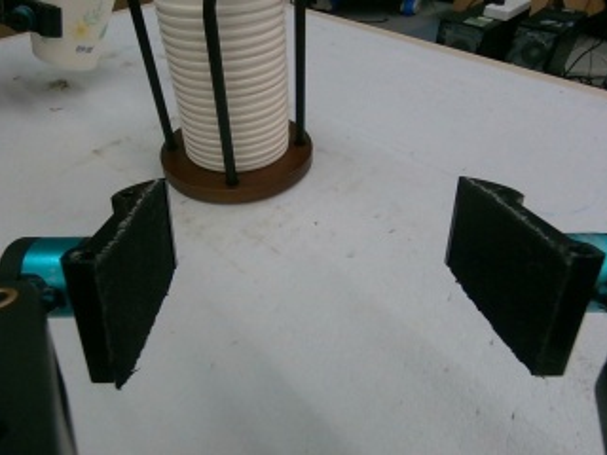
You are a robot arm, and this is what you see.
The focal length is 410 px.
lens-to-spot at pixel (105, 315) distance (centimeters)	7.1
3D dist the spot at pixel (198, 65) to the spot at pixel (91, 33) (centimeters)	19.0
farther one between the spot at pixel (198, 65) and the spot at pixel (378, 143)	spot at pixel (378, 143)
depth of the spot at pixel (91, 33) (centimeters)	33.8
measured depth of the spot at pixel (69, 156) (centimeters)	29.8
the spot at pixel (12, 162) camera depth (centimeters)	29.1
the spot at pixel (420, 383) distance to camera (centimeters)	17.7
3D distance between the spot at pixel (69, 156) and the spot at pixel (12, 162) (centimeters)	4.1
